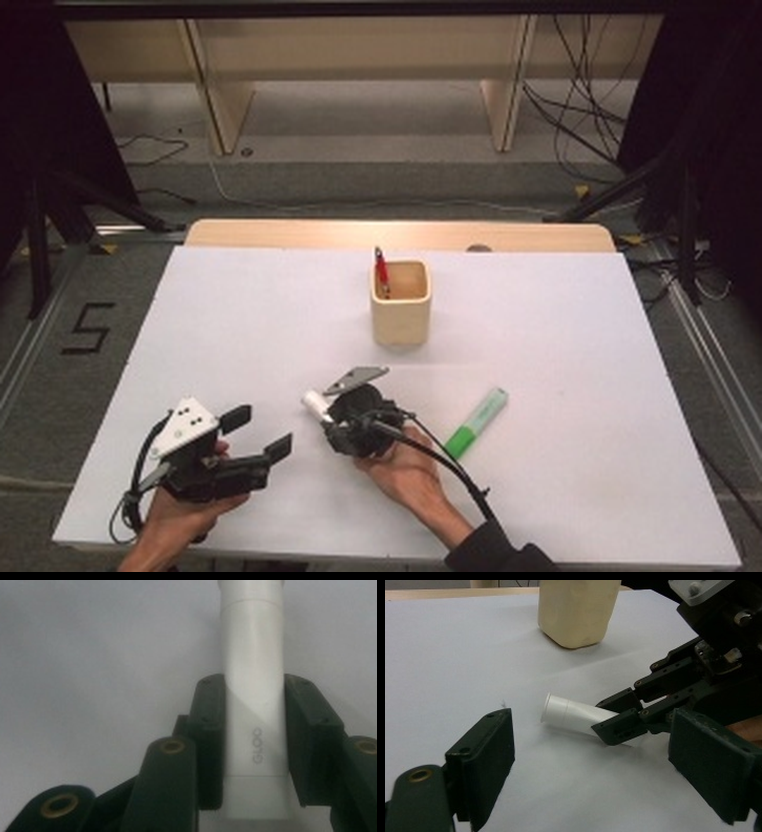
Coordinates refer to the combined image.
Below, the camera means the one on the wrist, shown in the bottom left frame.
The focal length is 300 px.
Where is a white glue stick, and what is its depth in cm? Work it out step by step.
Pixel: (253, 698)
Edges: (226, 688), (282, 687)
Size in the image = sqrt((282 - 226)**2 + (688 - 687)**2) = 56 px
Real size ~ 1.6 cm
Depth = focal length * real size / size in the image = 300 * 1.6 / 56 = 8.6 cm
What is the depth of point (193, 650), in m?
0.14
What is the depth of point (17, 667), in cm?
13.9
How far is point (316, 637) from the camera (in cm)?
13.5
